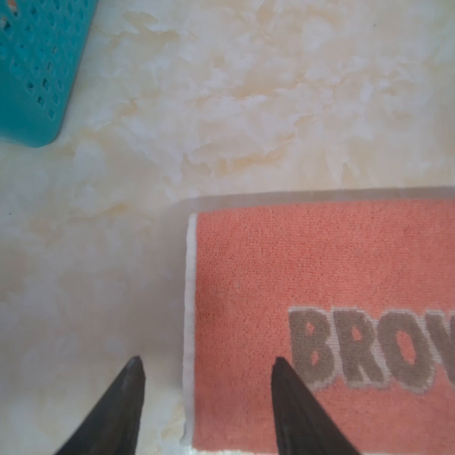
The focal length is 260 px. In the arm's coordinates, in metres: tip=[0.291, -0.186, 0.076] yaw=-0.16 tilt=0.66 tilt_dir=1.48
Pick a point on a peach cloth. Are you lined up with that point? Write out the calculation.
Peach cloth: pixel (375, 256)
Going straight down, the gripper lands at: (209, 343)
Gap right in the image ~ 0.096 m
Gap up in the image ~ 0.043 m
Image right, in the arm's axes = (cos(yaw), sin(yaw)) = (cos(-0.16), sin(-0.16)) = (0.987, -0.159)
Image up, in the arm's axes = (-sin(yaw), cos(yaw)) = (0.159, 0.987)
Move = gap right * image right + gap up * image up = 0.096 * (0.987, -0.159) + 0.043 * (0.159, 0.987) = (0.102, 0.027) m
Goal = tip + move = (0.291, -0.186) + (0.102, 0.027) = (0.393, -0.159) m
Distance to move = sqrt(0.102**2 + 0.027**2) = 0.106 m
Lined up (within 0.02 m)? 0.106 >= 0.02, so no
